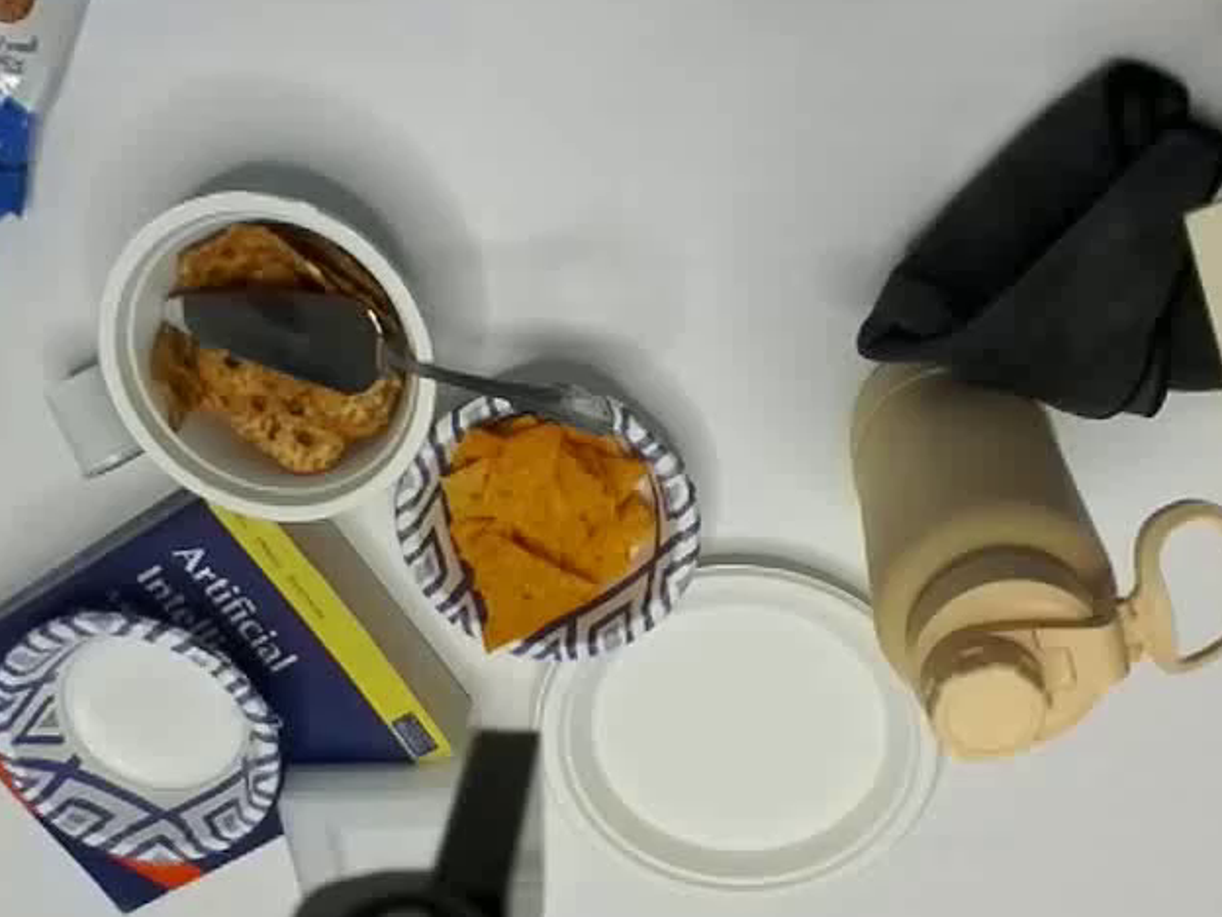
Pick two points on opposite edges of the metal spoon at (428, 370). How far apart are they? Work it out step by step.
Real size ≈ 21.2 cm
Endpoints: (174, 294), (613, 426)
Size in the image = √((613 - 174)² + (426 - 294)²) = 458 px
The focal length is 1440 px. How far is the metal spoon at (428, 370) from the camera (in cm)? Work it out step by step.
Depth = focal length · real size / size in the image = 1440 · 21.2 / 458 = 66.7 cm
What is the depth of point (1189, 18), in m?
0.609
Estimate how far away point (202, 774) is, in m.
0.784
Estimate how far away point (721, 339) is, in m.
0.694
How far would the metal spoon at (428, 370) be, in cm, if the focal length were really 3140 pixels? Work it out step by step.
Depth = focal length · real size / size in the image = 3140 · 21.2 / 458 = 145.3 cm
